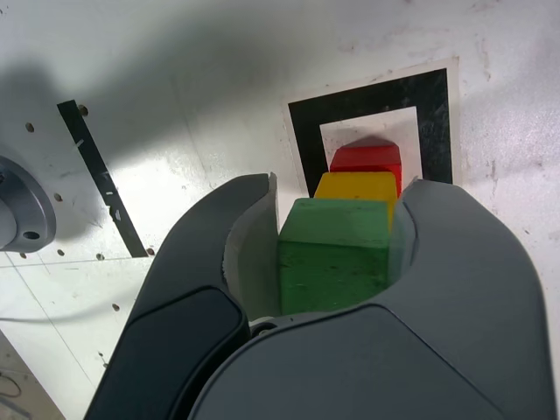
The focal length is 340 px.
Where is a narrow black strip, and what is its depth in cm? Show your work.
Position in the image: (68, 109)
Opposite edges: (65, 102), (139, 256)
Apparent size = sqrt((139 - 65)**2 + (256 - 102)**2) = 171 px
Physical size ~ 14.8 cm
Distance = focal length * physical size / apparent size = 340 * 14.8 / 171 = 29.4 cm
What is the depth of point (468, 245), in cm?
7.3
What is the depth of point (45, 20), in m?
0.247
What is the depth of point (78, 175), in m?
0.306
